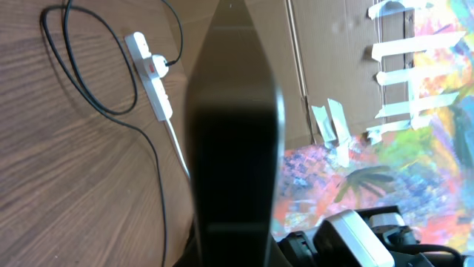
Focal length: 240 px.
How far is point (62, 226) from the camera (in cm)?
27.3
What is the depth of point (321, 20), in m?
0.87
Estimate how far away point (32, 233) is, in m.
0.24
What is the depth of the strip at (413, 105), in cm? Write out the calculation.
Physical size ≈ 31.6 cm
Opposite edges: (378, 112), (455, 97)
Size in the image = sqrt((455 - 378)^2 + (112 - 97)^2) = 78 px
Distance from the camera = focal length * physical size / size in the image = 240 * 31.6 / 78 = 97.2 cm
